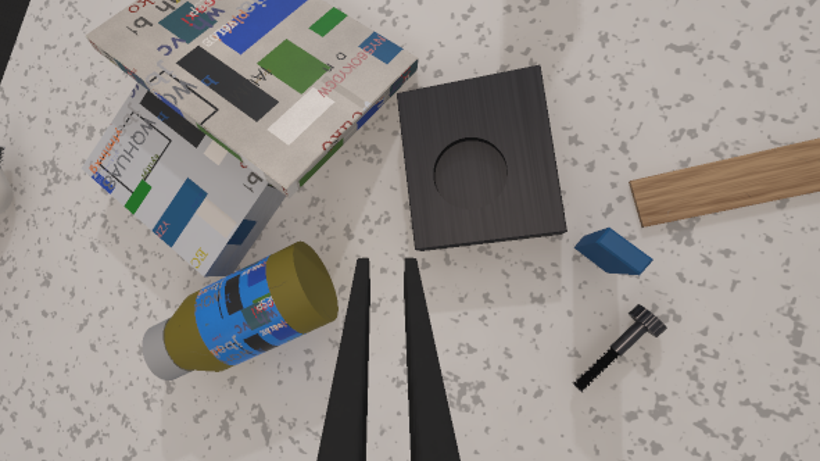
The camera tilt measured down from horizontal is 79 deg.
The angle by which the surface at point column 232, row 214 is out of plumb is 90 deg.
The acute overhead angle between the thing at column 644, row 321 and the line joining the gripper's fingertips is 45 deg.
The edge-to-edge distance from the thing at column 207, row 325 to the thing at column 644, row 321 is 11.2 cm.
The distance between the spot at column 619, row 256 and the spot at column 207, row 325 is 17.7 cm.
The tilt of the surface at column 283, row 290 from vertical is 89 deg.
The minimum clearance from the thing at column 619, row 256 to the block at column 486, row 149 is 0.8 cm.
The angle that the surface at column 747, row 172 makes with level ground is 0 deg.
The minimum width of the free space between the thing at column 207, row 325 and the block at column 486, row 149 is 5.0 cm.
